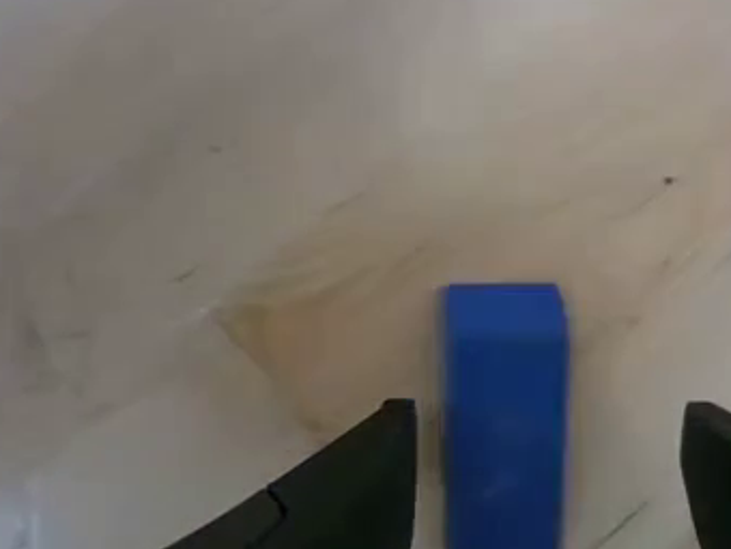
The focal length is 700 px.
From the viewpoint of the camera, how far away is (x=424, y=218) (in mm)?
108

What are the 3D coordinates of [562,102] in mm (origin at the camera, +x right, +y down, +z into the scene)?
(31, -27, 107)

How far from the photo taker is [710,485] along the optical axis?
8.5 cm

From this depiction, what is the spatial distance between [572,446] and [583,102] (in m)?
0.059

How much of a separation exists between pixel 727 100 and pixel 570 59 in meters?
0.029

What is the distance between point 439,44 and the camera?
104mm

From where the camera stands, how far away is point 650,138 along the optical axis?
109 mm

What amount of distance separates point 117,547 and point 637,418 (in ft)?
0.291

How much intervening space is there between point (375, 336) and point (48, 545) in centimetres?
5.8

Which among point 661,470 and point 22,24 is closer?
point 22,24

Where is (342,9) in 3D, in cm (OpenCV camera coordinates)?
(-0.3, -3.7, 10.2)

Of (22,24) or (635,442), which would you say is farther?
(635,442)

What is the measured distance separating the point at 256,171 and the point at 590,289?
0.056m

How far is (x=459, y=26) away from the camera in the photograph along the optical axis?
10.4 centimetres

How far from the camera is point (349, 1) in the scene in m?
0.102

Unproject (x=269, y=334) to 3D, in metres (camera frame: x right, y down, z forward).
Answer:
(-0.014, 0.009, 0.110)

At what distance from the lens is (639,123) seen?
4.28 inches

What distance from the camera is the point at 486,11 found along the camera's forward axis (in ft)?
0.339

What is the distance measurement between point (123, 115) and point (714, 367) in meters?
0.104

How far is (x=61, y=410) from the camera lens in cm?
10.9
